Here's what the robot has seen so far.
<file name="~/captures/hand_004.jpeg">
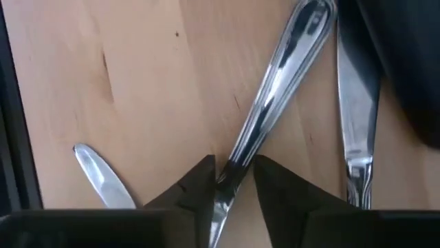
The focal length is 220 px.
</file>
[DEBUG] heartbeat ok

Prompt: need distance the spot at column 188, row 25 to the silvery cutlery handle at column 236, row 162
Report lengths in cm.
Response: distance from the spot at column 188, row 25 to the silvery cutlery handle at column 236, row 162 is roughly 6.6 centimeters

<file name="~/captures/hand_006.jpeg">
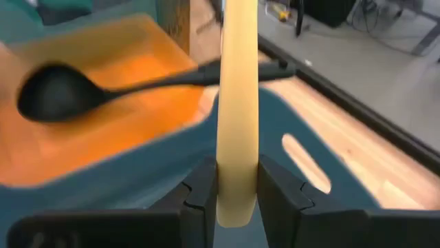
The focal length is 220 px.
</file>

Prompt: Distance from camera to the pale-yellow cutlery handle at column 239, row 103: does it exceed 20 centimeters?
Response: No

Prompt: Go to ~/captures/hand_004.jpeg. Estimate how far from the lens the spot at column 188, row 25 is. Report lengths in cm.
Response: The estimated depth of the spot at column 188, row 25 from the camera is 10.2 centimeters.

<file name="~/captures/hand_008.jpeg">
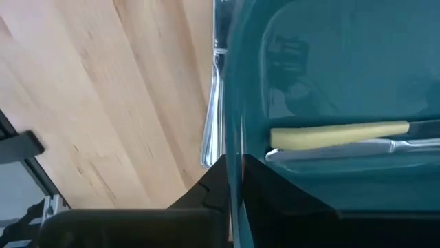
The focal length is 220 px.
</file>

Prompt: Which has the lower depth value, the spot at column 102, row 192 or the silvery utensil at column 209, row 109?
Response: Between the spot at column 102, row 192 and the silvery utensil at column 209, row 109, the one that comes first in depth is the silvery utensil at column 209, row 109.

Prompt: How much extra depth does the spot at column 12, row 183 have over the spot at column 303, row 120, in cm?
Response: Subtracting the depth of the spot at column 303, row 120 from that of the spot at column 12, row 183 gives 6.3 centimeters.

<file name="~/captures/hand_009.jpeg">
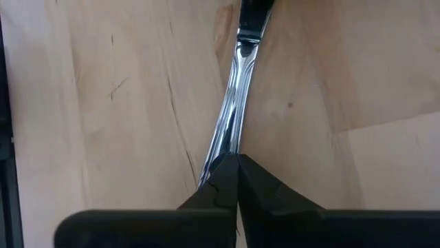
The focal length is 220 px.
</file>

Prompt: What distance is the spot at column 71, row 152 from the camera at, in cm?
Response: The distance between the lens and the spot at column 71, row 152 is 9.2 centimeters.

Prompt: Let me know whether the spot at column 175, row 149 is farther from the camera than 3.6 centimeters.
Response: Yes

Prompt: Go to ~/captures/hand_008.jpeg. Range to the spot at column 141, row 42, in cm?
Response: The camera is separated from the spot at column 141, row 42 by 17.2 centimeters.

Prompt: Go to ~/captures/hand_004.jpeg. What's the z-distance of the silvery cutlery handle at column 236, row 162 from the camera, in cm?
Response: From the look of it, the silvery cutlery handle at column 236, row 162 is 9.5 centimeters from the camera.

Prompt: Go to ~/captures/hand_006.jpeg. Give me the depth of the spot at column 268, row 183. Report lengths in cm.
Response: The camera sees the spot at column 268, row 183 at a depth of 8.2 centimeters.

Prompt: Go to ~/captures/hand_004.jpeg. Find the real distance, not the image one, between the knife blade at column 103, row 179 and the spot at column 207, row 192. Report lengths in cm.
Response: The Euclidean distance from the knife blade at column 103, row 179 to the spot at column 207, row 192 measures 7.0 centimeters.

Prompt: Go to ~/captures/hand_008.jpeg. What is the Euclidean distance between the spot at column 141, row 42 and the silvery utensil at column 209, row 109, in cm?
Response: The segment joining the spot at column 141, row 42 and the silvery utensil at column 209, row 109 has a length of 7.5 centimeters.

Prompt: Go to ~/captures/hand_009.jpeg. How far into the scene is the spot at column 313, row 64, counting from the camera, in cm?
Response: The camera is separated from the spot at column 313, row 64 by 7.6 centimeters.

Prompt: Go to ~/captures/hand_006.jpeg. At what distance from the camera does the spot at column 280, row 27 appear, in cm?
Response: Measured from the camera, the spot at column 280, row 27 is 211.4 centimeters away.

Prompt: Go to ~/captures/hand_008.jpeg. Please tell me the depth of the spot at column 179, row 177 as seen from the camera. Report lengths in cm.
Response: Along the camera's viewing axis, the spot at column 179, row 177 is 22.4 centimeters out.

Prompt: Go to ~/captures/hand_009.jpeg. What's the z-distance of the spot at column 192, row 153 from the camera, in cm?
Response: The camera is separated from the spot at column 192, row 153 by 8.3 centimeters.

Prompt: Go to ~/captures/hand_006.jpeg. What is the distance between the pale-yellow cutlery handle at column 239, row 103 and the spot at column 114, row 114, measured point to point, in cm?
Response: From the pale-yellow cutlery handle at column 239, row 103 to the spot at column 114, row 114 it is 27.5 centimeters.

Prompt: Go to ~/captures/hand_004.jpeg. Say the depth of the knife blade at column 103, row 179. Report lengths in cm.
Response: From the lens, the knife blade at column 103, row 179 is about 11.3 centimeters away.

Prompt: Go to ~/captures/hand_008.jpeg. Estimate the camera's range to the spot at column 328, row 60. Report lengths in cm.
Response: The spot at column 328, row 60 sits 16.3 centimeters from the camera.

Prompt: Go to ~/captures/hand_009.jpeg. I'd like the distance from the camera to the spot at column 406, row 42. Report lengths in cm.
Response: The spot at column 406, row 42 appears at a camera distance of 7.2 centimeters.

